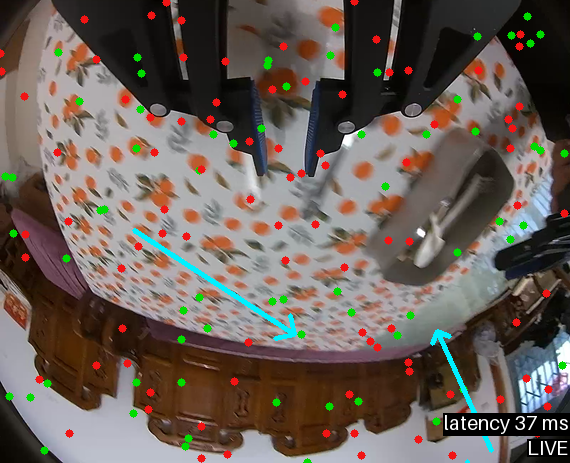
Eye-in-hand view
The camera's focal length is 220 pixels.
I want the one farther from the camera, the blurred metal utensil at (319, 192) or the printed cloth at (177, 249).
The printed cloth.
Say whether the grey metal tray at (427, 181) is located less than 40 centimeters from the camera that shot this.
Yes.
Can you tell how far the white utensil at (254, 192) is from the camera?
Approx. 23.3 centimeters.
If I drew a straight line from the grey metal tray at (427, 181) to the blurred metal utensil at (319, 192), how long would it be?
Approx. 12.3 centimeters.
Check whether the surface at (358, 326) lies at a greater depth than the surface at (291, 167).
Yes.
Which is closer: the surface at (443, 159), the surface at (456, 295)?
The surface at (443, 159).
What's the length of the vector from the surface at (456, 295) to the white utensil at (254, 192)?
Approx. 59.4 centimeters.
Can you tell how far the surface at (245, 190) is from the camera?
Approx. 23.0 centimeters.
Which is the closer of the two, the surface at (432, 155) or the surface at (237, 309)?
The surface at (432, 155).
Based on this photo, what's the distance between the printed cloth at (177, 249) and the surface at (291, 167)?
Approx. 20.4 centimeters.
